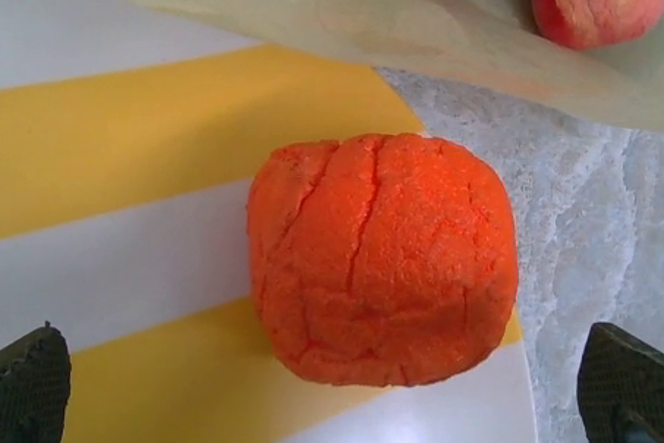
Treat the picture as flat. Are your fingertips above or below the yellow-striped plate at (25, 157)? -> Below
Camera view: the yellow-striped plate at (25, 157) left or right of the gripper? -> Left
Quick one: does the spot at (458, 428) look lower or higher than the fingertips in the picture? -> Lower
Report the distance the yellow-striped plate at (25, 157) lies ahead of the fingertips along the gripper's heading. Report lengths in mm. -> 48 millimeters
